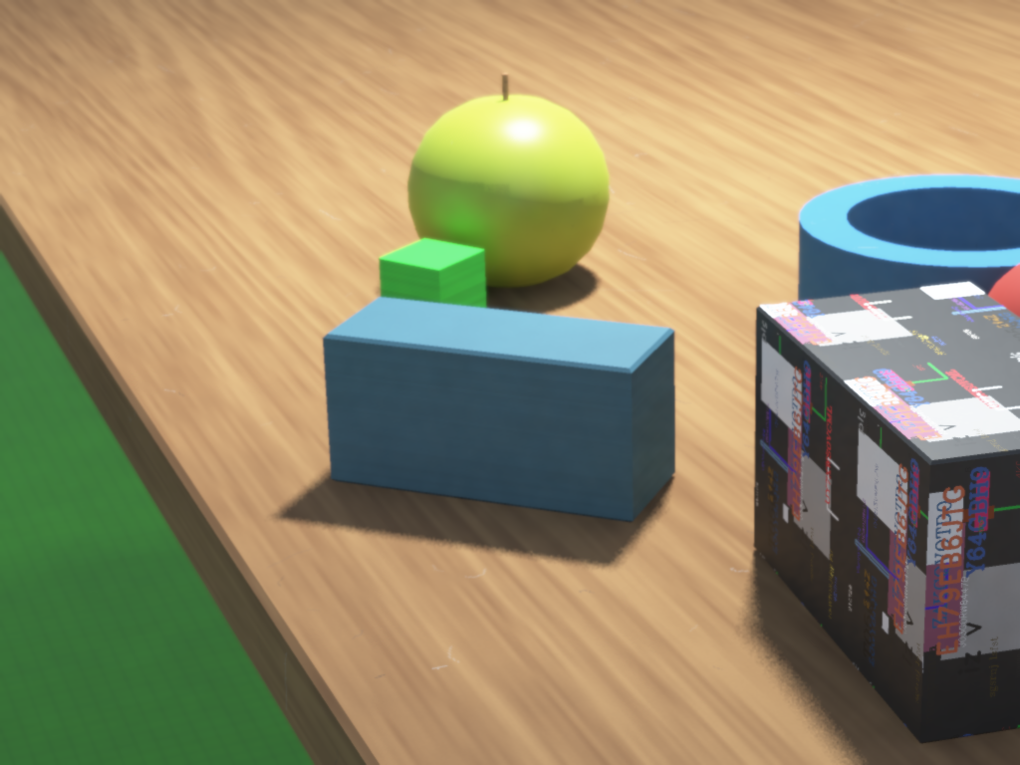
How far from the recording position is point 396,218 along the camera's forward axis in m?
0.97

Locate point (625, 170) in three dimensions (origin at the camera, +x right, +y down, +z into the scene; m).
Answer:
(0.051, -0.094, 1.032)

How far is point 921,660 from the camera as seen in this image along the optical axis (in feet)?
1.78

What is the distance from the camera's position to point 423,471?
2.283 feet

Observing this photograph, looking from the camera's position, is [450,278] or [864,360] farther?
[450,278]

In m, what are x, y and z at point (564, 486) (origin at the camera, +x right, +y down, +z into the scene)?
(0.016, 0.030, 0.679)

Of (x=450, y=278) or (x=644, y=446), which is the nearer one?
(x=644, y=446)

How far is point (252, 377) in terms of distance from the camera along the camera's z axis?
79.9 cm

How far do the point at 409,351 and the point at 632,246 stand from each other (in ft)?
0.85

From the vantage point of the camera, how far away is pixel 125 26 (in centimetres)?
135.6

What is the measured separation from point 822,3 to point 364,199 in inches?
18.04

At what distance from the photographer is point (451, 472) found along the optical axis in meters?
0.69

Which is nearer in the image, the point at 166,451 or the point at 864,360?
the point at 864,360

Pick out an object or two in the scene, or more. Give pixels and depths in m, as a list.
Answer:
- block [502,406]: 0.678 m

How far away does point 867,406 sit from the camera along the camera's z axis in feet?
1.83

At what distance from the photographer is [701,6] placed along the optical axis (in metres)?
1.36

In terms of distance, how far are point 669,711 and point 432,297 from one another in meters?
0.28

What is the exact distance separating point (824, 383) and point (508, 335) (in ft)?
0.43
